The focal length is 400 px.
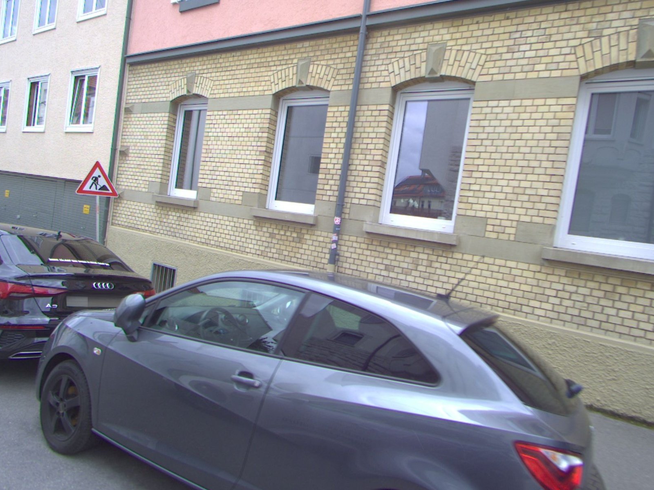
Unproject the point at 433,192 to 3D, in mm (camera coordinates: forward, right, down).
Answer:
(10807, 2875, -1379)

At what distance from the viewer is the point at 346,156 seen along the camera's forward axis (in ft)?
19.4

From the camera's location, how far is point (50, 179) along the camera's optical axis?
39.5 feet

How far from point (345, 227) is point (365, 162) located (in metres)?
0.95

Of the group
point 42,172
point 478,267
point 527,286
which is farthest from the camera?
point 42,172

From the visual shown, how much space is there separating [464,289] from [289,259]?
2888mm

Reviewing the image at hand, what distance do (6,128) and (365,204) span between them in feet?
42.6

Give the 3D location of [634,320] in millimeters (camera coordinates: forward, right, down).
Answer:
(3986, 3189, 754)

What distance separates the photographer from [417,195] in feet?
36.5

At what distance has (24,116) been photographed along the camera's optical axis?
41.0 ft

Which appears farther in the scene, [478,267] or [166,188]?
[166,188]

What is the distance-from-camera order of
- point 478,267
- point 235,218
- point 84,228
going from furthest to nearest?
point 84,228 → point 235,218 → point 478,267

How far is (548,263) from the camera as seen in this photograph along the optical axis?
14.7 ft

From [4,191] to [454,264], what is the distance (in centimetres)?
1499

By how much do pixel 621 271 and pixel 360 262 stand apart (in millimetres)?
3163

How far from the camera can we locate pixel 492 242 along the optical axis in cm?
482

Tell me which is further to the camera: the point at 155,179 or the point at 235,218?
the point at 155,179

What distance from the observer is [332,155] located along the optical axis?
626 centimetres

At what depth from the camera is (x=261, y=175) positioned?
705 centimetres

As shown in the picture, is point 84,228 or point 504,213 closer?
point 504,213

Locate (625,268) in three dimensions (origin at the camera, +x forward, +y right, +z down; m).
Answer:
(3.95, 3.06, 0.23)

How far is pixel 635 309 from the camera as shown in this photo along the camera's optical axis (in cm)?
401

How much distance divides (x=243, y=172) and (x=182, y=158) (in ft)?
8.05
